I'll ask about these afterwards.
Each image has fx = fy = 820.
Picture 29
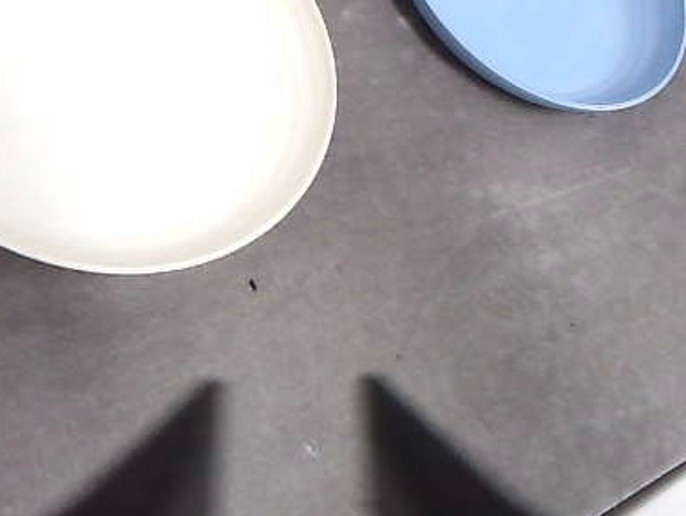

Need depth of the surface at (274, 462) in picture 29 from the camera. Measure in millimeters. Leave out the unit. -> 338
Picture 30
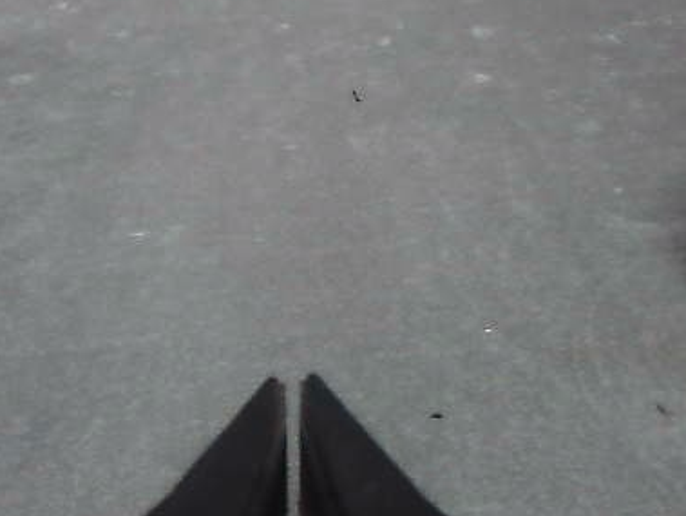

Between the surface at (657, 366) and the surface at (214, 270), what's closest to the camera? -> surface at (657, 366)
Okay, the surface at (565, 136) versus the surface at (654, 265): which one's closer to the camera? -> surface at (654, 265)
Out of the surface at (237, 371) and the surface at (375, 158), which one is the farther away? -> surface at (375, 158)
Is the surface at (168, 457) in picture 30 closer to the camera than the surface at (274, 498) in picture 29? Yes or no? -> Yes.
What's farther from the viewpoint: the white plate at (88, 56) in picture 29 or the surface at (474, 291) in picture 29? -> surface at (474, 291) in picture 29
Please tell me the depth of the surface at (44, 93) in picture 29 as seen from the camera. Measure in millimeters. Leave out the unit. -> 336
